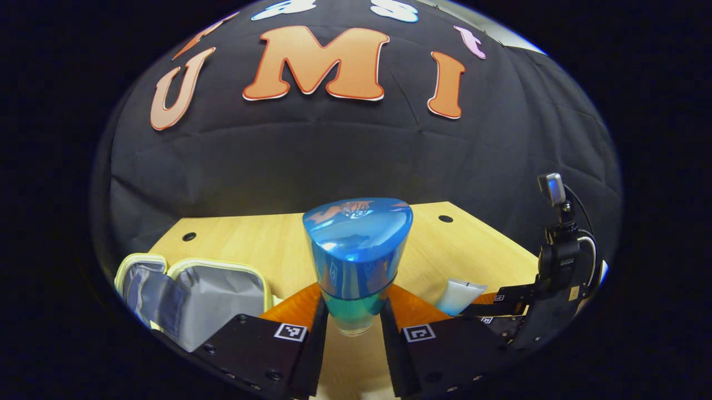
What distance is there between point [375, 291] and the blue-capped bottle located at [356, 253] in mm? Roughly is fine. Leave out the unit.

35

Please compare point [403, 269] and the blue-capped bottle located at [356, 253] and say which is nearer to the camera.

blue-capped bottle located at [356, 253]

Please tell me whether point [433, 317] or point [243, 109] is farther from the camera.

point [243, 109]

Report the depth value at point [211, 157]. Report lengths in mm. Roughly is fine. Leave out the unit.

393

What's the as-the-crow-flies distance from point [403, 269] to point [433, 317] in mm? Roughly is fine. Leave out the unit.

300

